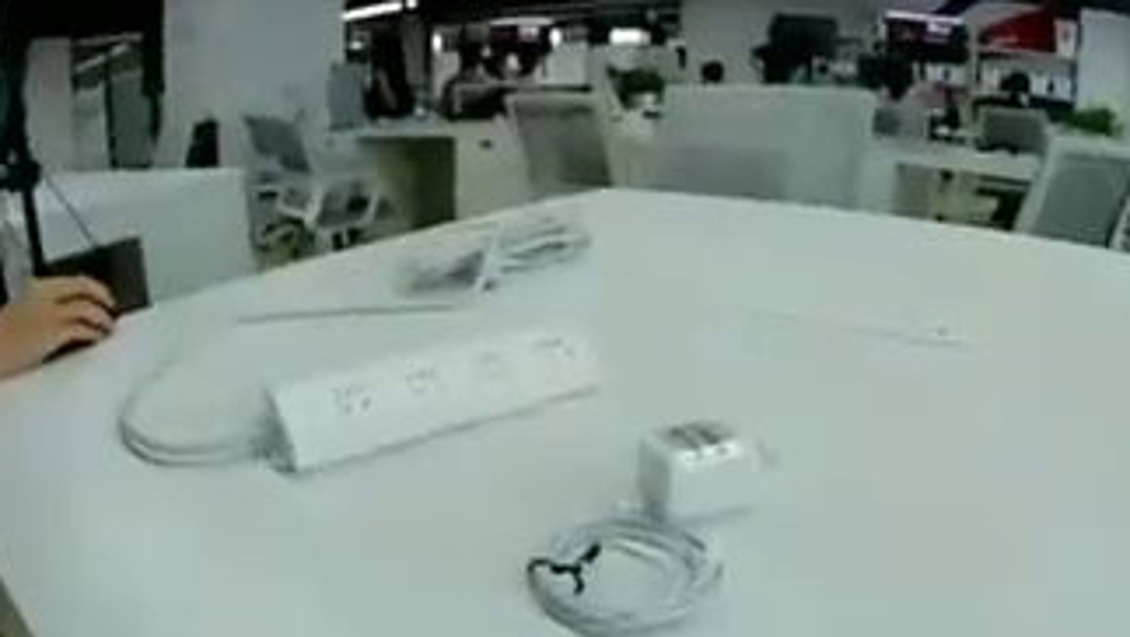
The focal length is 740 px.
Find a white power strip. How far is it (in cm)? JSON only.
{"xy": [344, 414], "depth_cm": 37.7}
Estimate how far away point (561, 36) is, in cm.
536.8
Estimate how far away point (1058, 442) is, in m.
0.406
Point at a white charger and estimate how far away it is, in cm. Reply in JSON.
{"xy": [701, 467], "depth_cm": 32.2}
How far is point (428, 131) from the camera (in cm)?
342.1
